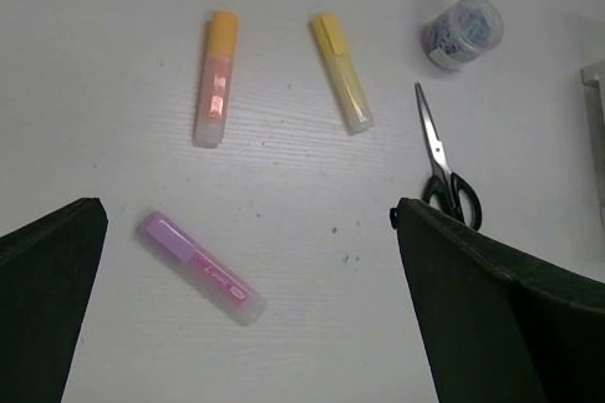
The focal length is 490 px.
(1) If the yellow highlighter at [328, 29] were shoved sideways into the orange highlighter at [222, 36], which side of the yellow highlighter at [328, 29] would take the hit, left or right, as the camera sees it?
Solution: Left
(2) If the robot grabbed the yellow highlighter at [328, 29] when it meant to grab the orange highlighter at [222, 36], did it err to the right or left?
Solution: Right
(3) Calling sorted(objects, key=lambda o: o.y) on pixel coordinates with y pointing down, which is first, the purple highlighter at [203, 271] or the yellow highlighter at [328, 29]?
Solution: The yellow highlighter
